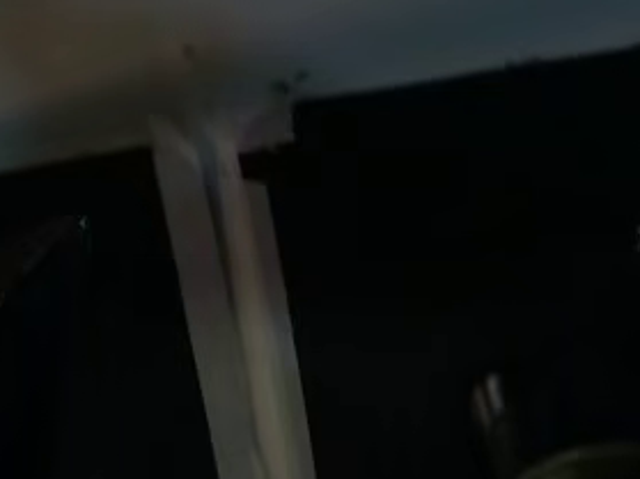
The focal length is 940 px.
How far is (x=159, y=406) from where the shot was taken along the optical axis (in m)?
0.65

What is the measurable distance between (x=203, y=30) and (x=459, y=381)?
0.982 ft

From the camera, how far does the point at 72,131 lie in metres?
0.65

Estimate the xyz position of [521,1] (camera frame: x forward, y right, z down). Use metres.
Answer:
(0.632, 0.139, -0.164)

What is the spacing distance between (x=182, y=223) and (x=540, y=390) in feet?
0.87

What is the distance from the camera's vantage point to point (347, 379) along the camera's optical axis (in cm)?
64.6

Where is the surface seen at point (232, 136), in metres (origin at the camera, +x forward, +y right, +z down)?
(0.645, -0.061, -0.072)

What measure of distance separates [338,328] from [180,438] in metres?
0.13

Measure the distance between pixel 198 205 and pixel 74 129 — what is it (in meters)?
0.10

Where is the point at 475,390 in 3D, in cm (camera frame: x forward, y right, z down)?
(63.7, 10.3, 10.0)

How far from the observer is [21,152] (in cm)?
65.6

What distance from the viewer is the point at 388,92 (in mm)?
638

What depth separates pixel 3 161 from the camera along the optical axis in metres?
0.66

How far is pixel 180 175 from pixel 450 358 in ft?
0.73

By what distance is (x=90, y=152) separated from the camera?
0.65 m

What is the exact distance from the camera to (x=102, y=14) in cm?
65.1

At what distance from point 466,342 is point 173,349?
0.658 ft

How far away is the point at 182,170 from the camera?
0.65m
